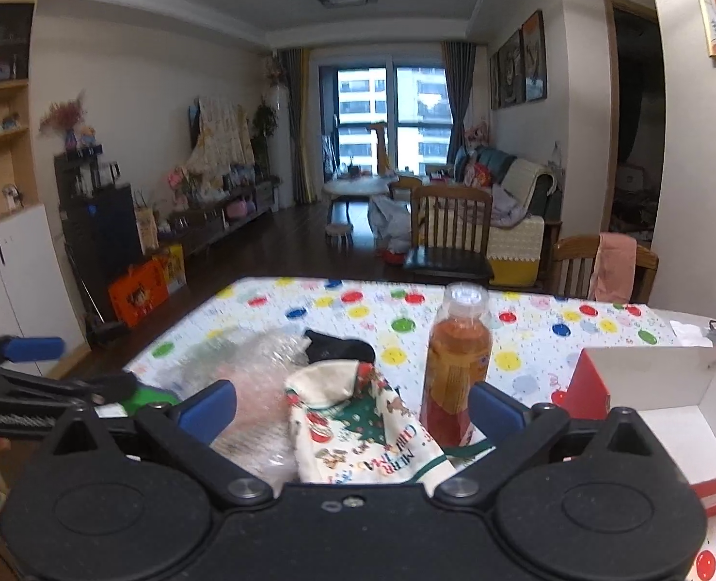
### Under 0.2 metres from the camera, pixel (478, 334)? Answer yes or no.
No

### is pixel (633, 145) more distant from the lens than the bubble wrap at (251, 372)
Answer yes or no. Write "can't see it" for anything that's not in the picture.
Yes

### what is distance of pixel (526, 124) to the camera
(Unit: m)
Approximately 2.53 metres

### Find a Christmas-print cloth. Give the pixel, then the depth in m. Write "can't see it" for anything that's not in the picture.
(363, 420), 0.35 metres

